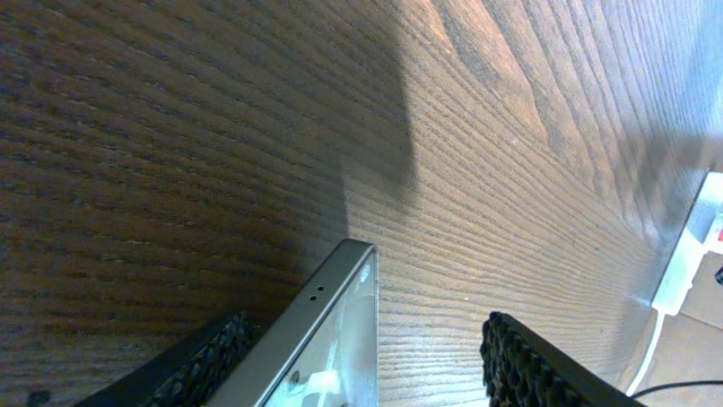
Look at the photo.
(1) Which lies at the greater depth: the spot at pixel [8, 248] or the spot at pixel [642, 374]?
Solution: the spot at pixel [642, 374]
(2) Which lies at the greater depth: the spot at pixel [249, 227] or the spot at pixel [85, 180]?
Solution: the spot at pixel [249, 227]
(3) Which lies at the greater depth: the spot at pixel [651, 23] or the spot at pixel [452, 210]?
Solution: the spot at pixel [651, 23]
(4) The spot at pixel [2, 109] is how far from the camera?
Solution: 0.059 m
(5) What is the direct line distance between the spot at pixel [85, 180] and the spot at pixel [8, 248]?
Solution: 0.016 m
